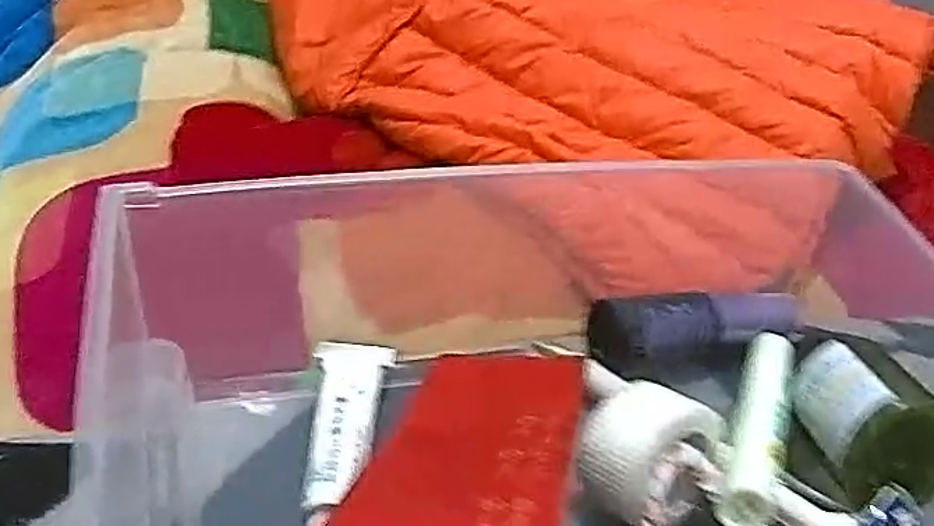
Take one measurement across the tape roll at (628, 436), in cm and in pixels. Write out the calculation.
Physical size ≈ 3.8 cm
Opposite edges: (588, 494), (686, 396)
Size in the image = √((686 − 588)² + (494 − 396)²) = 139 px
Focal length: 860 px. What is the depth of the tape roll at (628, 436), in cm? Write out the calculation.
Distance = focal length × physical size / size in the image = 860 × 3.8 / 139 = 23.5 cm
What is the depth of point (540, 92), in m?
0.524
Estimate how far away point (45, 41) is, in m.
0.611
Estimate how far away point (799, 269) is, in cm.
31.2
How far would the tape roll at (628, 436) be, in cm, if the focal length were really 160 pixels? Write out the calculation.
Distance = focal length × physical size / size in the image = 160 × 3.8 / 139 = 4.4 cm
